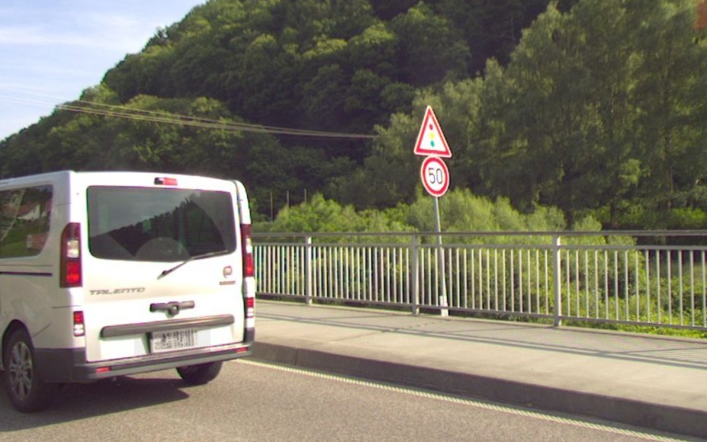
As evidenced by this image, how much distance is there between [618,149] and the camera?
67.7m

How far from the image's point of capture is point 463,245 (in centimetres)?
1059

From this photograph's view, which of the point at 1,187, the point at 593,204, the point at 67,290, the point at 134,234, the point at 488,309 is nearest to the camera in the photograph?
the point at 134,234

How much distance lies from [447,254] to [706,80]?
59.6 meters

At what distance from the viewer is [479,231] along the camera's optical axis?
10.4 metres

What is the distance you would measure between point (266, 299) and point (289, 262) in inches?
13.8

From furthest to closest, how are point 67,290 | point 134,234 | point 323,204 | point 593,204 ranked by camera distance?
point 593,204
point 323,204
point 67,290
point 134,234

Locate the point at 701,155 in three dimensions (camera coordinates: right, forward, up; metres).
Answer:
(28.82, 61.89, 5.31)

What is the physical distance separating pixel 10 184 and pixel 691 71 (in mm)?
69700

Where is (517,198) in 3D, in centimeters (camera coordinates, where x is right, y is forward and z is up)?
(1665, 7676, 222)

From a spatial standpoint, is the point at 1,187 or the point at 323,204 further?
the point at 1,187

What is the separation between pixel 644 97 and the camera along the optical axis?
222 ft

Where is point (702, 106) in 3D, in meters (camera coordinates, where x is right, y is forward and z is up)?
(29.14, 62.48, 9.33)

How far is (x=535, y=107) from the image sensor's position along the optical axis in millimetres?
74126

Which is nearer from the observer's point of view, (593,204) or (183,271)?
(183,271)

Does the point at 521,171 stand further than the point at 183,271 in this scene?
Yes

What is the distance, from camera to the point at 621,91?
78349 mm

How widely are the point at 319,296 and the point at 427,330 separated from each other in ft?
12.3

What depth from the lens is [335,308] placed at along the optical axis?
621cm

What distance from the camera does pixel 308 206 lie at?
6156 mm

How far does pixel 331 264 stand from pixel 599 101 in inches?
2865

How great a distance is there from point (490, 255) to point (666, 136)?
6733 centimetres

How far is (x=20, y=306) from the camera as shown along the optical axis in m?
6.25
